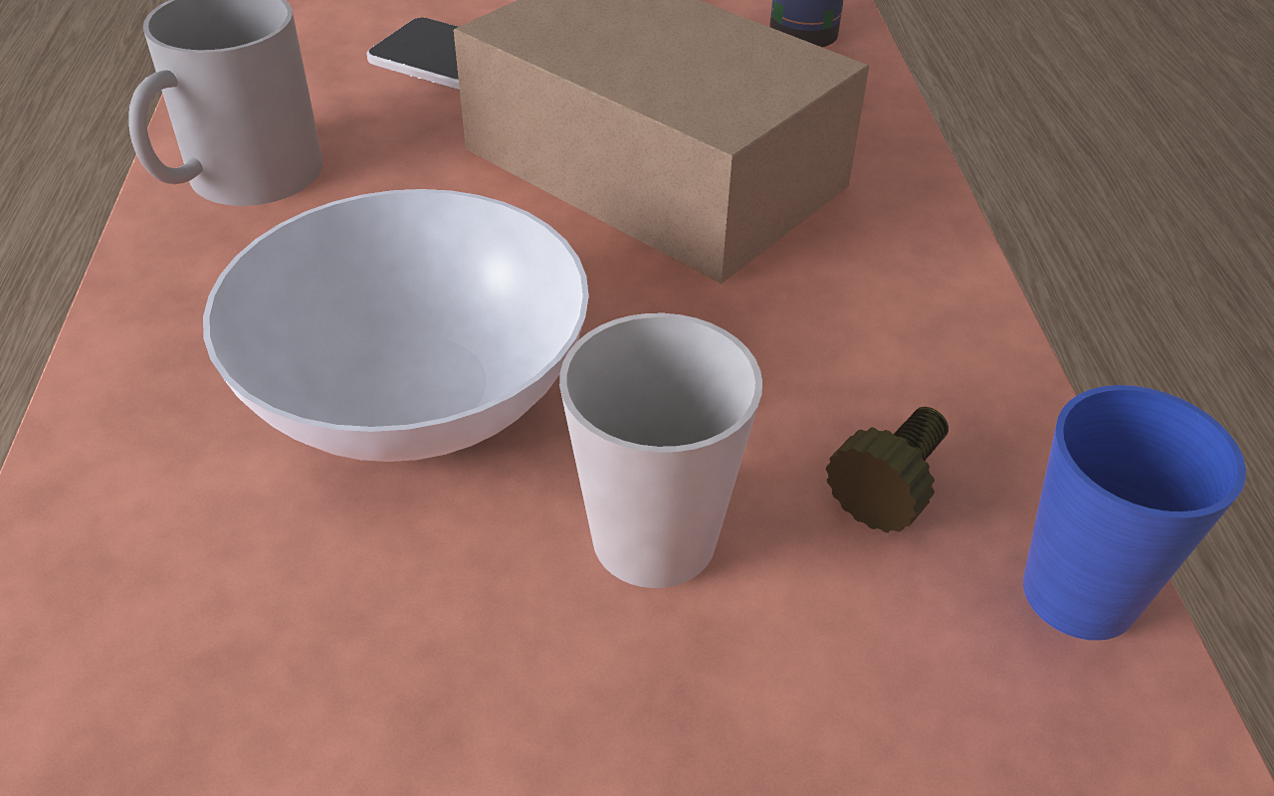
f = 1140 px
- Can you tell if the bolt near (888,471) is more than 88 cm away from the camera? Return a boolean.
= False
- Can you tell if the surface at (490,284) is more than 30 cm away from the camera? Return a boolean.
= True
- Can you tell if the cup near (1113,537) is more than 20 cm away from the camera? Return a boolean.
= True
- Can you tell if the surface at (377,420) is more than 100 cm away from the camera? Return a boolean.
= False
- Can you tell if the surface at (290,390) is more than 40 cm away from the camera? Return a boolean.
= True
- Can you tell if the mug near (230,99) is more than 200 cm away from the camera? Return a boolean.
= False
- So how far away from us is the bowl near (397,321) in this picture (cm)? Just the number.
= 64.0
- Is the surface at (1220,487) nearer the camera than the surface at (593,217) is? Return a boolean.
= True
